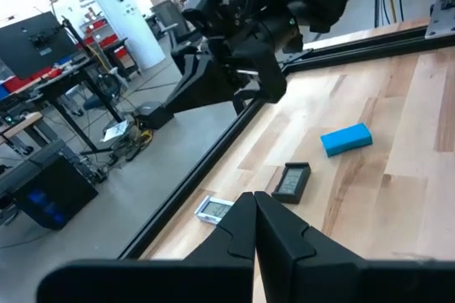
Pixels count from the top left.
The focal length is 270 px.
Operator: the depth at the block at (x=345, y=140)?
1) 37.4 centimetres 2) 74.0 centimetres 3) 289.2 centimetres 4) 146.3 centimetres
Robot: 1
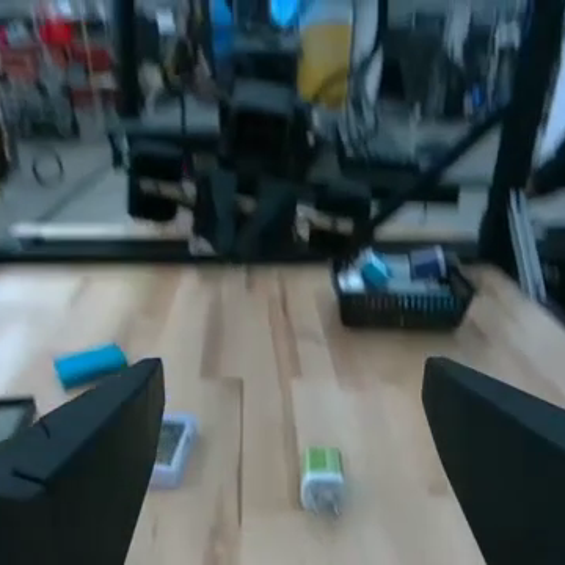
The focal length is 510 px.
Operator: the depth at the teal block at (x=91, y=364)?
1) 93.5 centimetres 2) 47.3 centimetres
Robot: 2
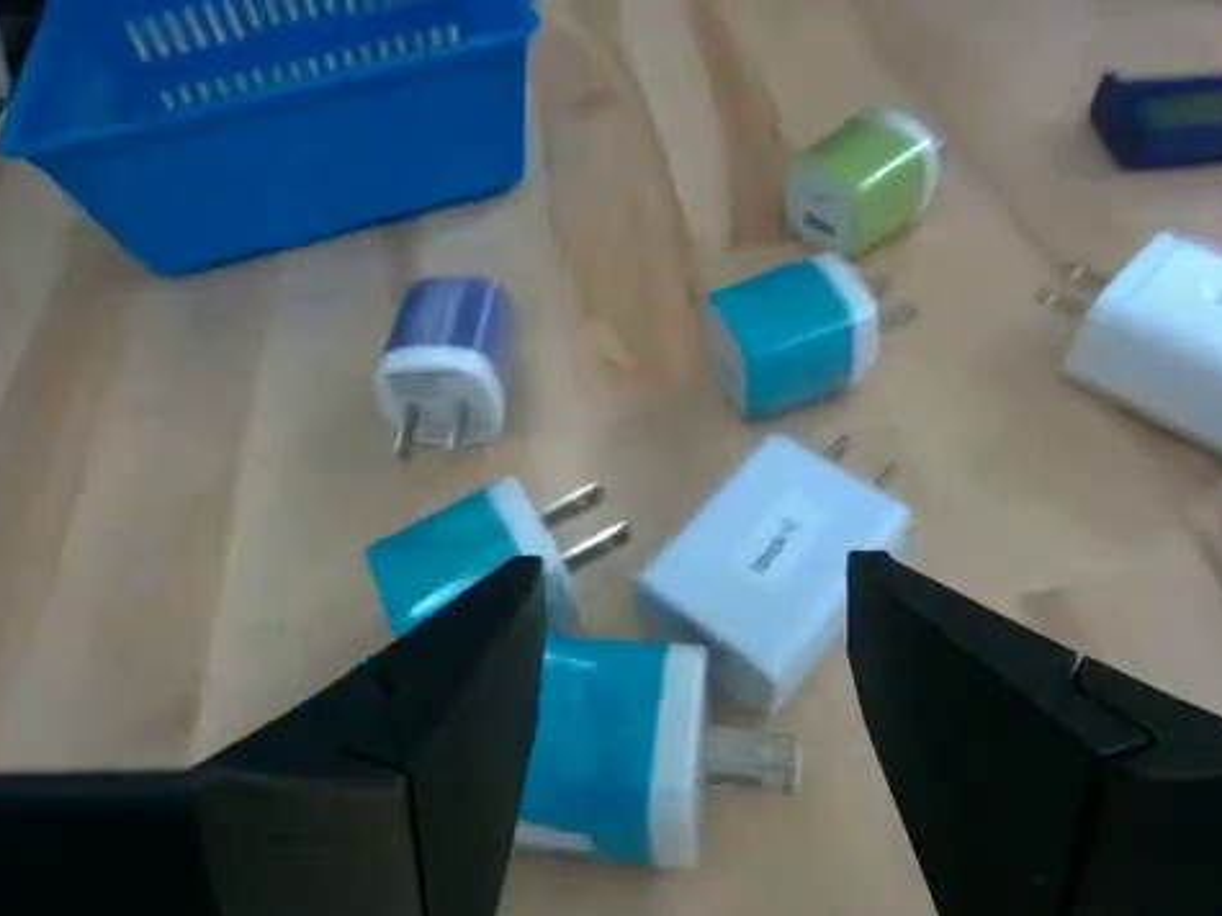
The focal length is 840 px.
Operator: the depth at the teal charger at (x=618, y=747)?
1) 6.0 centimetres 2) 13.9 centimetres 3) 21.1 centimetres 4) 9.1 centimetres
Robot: 2
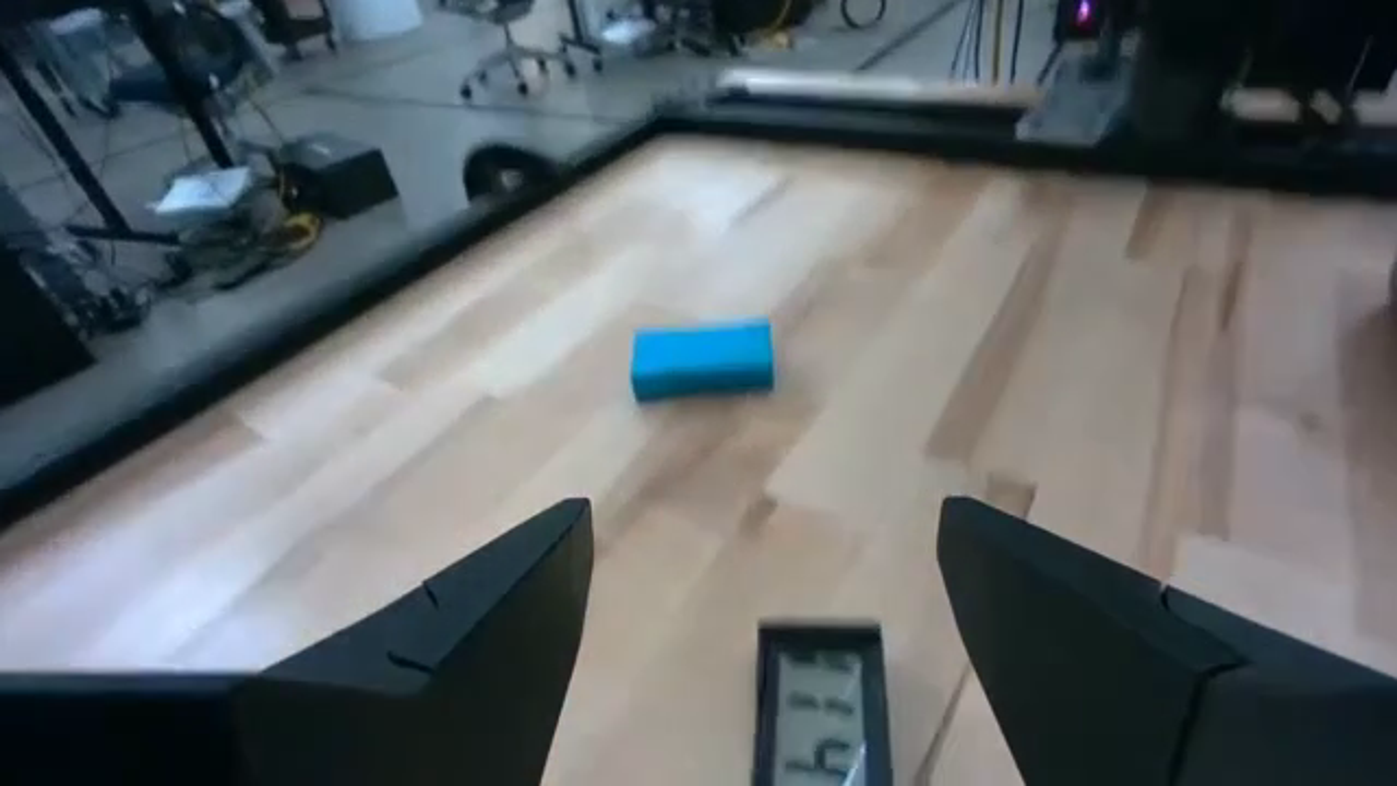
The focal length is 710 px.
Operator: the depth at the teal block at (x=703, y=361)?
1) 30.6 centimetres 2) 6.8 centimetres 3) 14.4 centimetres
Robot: 1
